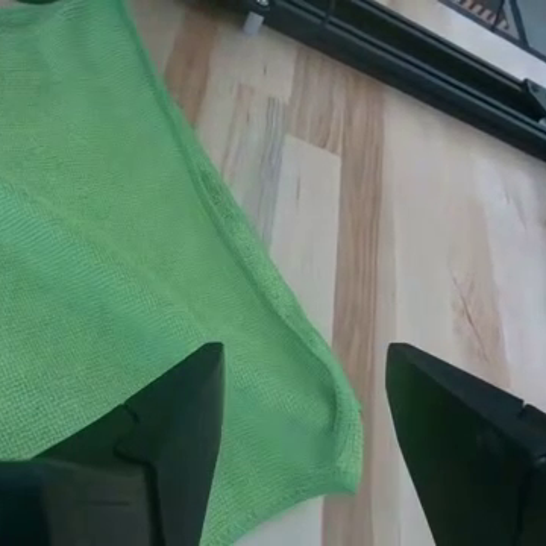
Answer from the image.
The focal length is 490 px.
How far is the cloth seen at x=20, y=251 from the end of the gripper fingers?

168 mm

